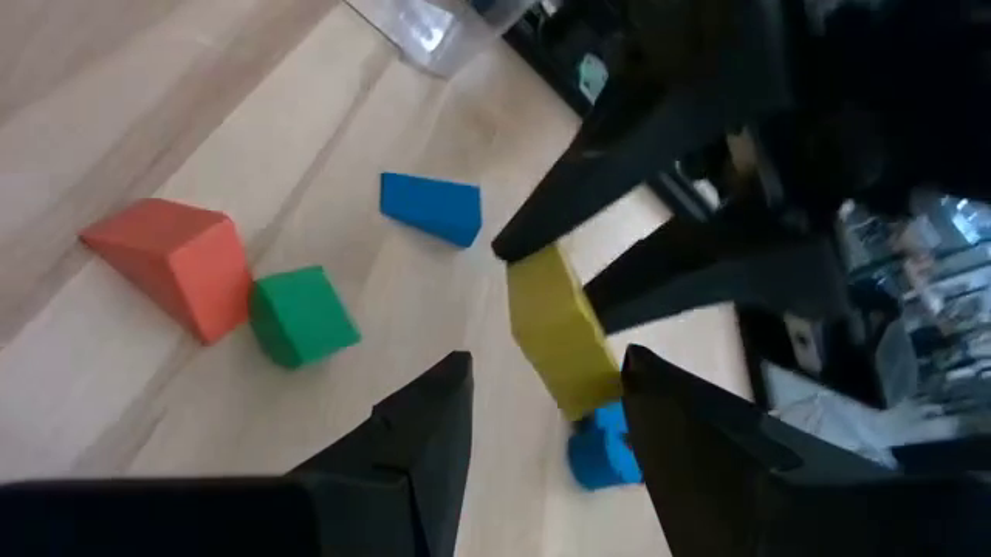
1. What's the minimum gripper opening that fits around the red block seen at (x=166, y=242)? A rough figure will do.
4 centimetres
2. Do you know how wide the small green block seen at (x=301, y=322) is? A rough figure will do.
4 centimetres
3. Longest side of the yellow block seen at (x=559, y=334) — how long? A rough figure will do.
4 centimetres
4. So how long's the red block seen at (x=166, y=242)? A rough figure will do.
6 centimetres
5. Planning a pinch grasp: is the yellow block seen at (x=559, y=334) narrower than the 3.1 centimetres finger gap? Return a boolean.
True
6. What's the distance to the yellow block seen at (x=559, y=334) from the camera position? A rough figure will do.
10 centimetres
